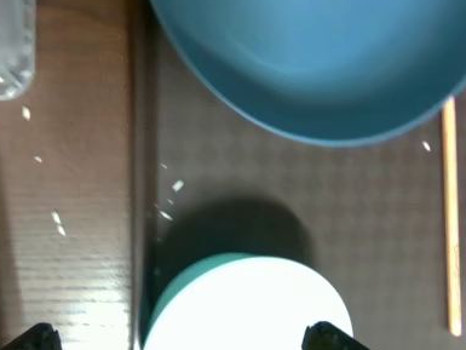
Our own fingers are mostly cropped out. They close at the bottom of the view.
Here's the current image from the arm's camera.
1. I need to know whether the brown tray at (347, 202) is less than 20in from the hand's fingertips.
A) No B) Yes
B) Yes
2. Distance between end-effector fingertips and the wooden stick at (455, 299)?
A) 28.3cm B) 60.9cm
A) 28.3cm
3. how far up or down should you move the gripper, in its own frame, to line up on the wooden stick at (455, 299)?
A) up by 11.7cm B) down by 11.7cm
B) down by 11.7cm
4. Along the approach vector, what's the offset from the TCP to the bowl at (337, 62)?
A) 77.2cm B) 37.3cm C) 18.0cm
C) 18.0cm
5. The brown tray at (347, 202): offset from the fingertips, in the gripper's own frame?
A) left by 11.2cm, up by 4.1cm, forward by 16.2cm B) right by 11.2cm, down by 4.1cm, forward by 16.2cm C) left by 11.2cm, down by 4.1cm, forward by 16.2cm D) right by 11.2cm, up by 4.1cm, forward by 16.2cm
B) right by 11.2cm, down by 4.1cm, forward by 16.2cm
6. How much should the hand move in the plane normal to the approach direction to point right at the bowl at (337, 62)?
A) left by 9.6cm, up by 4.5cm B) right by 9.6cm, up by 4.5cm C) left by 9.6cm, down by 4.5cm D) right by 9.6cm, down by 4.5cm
B) right by 9.6cm, up by 4.5cm
